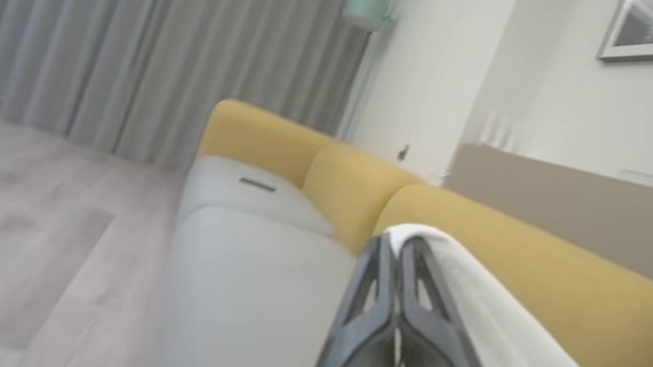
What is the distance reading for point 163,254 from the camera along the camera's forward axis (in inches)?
80.28

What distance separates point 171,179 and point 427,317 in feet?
11.64

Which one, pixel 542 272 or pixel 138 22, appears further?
pixel 138 22

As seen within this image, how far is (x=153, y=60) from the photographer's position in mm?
3575

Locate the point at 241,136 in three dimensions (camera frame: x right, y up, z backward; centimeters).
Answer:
(-49.2, 27.5, -292.6)

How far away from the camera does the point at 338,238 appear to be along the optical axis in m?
2.01

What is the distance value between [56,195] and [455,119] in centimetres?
181.7

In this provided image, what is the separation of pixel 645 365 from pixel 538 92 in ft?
5.29

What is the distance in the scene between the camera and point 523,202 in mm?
1513

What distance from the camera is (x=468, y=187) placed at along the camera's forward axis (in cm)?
185.3

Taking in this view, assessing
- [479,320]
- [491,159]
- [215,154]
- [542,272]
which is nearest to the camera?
[479,320]

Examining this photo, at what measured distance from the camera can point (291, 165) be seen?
9.679 ft

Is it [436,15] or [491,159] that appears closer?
[491,159]

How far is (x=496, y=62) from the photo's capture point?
6.569ft

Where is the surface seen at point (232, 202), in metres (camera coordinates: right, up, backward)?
(-0.324, -0.066, -1.735)

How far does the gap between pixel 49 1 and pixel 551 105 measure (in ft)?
10.47

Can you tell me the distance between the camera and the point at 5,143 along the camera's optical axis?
2792 millimetres

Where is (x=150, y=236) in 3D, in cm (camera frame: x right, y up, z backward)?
(-76.5, -23.4, -220.3)

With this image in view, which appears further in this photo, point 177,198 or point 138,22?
point 138,22

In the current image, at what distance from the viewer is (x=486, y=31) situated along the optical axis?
7.008 feet

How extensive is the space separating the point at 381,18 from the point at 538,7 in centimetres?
145.0

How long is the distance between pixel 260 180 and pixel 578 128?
139.7 centimetres

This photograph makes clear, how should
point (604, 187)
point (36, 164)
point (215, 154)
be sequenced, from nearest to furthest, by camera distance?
point (604, 187)
point (36, 164)
point (215, 154)
